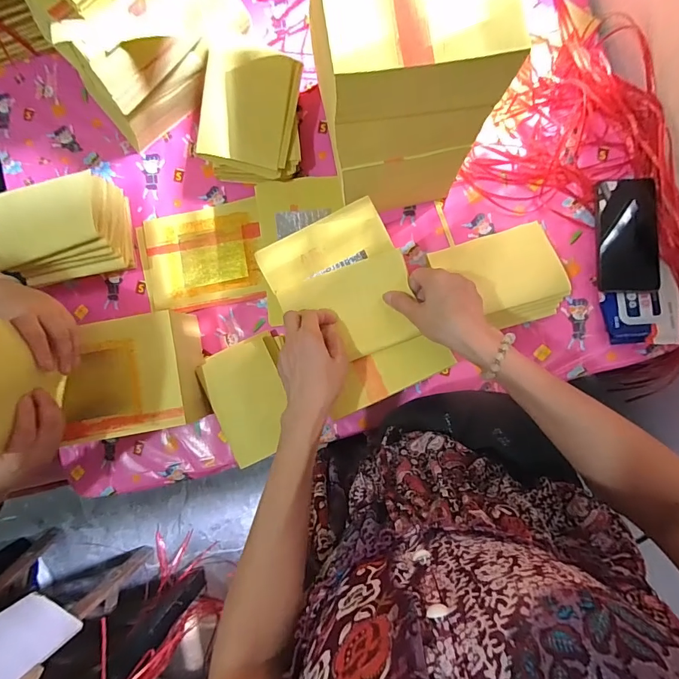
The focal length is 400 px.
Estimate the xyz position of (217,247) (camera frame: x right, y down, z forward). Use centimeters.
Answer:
(-19.4, -14.7, 64.3)

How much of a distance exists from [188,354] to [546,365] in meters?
0.53

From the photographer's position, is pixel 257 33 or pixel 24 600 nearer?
pixel 257 33

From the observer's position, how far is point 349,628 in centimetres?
23.3

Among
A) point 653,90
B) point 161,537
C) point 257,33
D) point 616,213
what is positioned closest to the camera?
point 653,90

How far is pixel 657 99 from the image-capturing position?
0.56 metres

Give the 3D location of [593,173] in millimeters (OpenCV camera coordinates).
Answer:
(382, -249, 607)

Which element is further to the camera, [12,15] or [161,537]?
[161,537]

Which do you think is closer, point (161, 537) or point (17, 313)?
point (17, 313)

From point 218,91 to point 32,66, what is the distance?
0.39m

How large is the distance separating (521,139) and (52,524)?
180.1cm

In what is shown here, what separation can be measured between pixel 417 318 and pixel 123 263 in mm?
444

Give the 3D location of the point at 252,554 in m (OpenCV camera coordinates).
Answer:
(-0.077, 0.190, 0.357)

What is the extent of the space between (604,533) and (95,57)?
0.77 metres

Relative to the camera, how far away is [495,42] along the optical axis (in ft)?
1.06

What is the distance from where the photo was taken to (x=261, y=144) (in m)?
0.57

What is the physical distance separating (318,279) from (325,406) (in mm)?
168

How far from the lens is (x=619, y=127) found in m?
0.59

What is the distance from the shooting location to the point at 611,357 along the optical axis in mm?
586

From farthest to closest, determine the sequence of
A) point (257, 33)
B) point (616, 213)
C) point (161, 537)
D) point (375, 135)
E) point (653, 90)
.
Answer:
point (161, 537), point (616, 213), point (257, 33), point (653, 90), point (375, 135)

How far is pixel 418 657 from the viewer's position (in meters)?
0.21

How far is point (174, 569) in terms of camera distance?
1.35m

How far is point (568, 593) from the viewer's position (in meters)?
0.21
